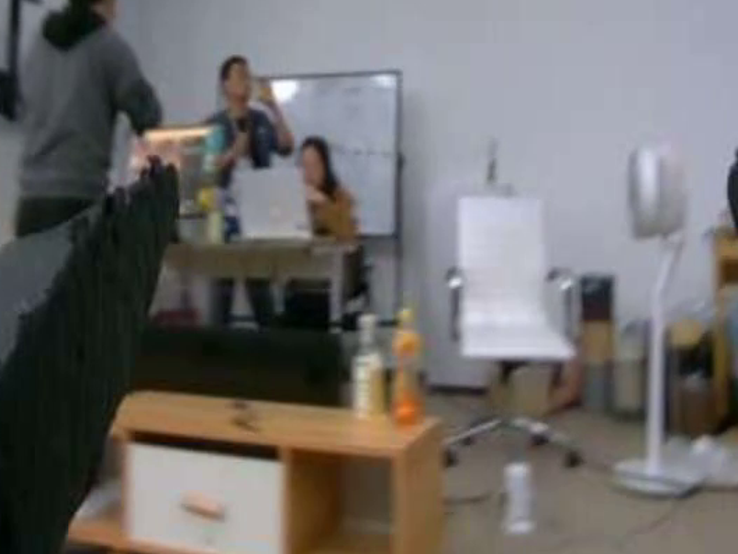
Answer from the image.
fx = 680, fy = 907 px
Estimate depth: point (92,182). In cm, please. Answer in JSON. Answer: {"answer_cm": 278.8}
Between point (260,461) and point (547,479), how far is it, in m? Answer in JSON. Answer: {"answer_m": 1.544}
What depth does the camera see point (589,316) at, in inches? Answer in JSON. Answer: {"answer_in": 150.7}
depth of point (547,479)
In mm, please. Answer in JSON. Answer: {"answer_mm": 2815}
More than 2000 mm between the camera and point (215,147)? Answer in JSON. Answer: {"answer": true}
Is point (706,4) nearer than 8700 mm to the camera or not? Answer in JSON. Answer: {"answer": true}
